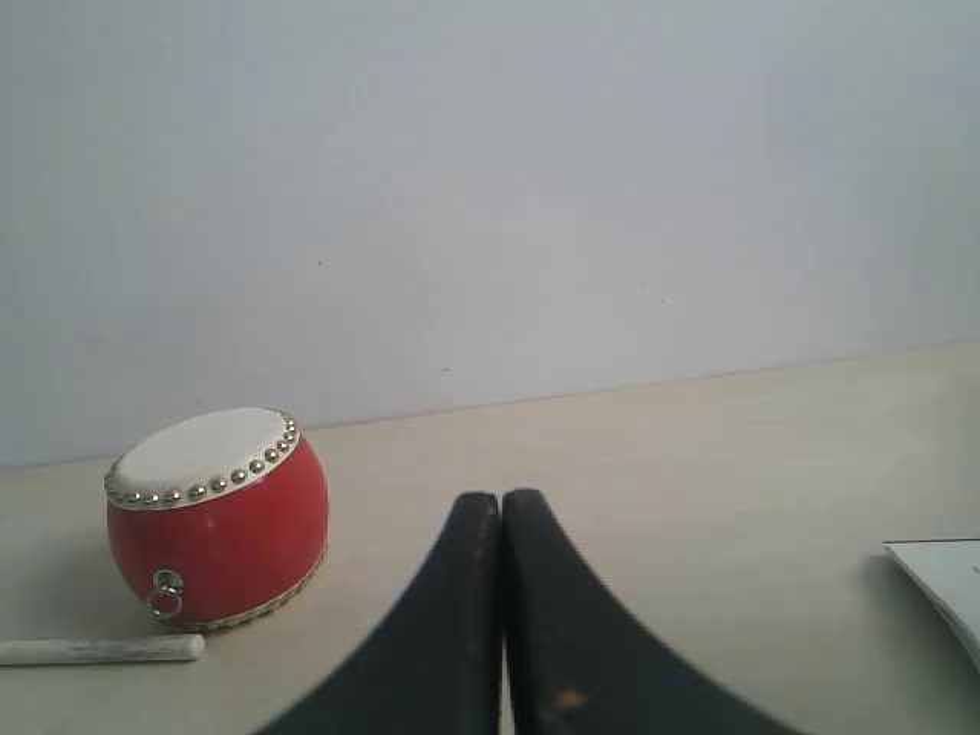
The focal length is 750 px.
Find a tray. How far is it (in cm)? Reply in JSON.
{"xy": [940, 582], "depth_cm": 41.7}
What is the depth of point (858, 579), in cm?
43.1
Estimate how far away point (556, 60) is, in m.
0.583
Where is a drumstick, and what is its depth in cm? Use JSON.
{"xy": [100, 650], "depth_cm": 47.3}
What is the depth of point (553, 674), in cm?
7.0
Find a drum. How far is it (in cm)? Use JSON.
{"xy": [219, 521], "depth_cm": 45.5}
